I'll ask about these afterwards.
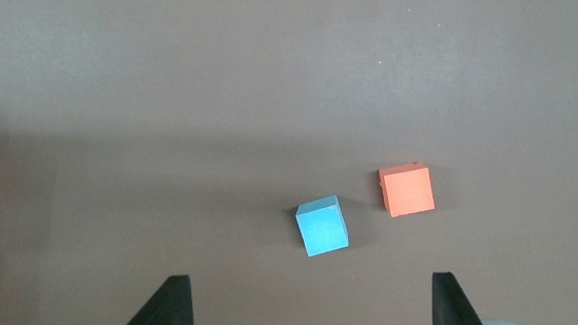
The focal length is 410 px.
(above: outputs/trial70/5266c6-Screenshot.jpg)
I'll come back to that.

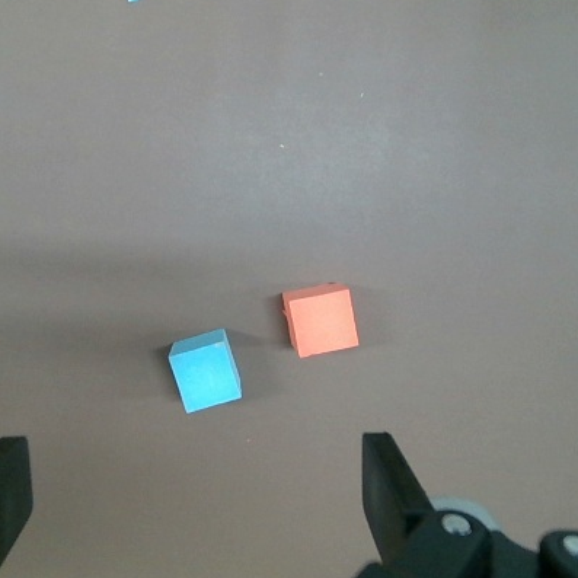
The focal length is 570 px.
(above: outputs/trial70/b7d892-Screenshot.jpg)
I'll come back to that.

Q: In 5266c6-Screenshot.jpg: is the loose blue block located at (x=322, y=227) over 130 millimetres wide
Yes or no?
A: No
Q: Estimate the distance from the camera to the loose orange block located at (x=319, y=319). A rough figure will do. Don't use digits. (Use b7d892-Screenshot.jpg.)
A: Five hundred sixty-one millimetres
